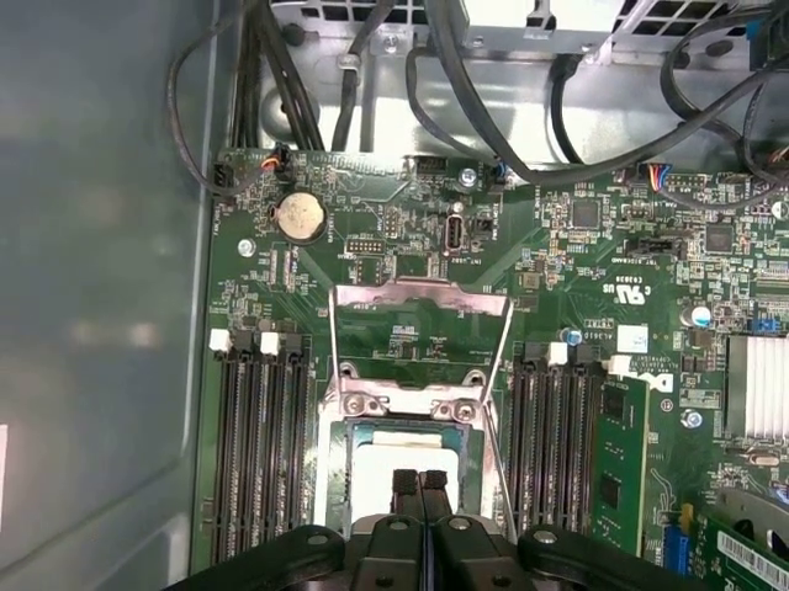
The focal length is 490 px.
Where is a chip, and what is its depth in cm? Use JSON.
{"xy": [584, 209], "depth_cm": 21.1}
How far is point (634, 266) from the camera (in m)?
0.21
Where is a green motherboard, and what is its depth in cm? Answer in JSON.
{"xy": [417, 308], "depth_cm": 21.0}
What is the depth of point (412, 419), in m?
0.21
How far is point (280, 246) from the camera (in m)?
0.21
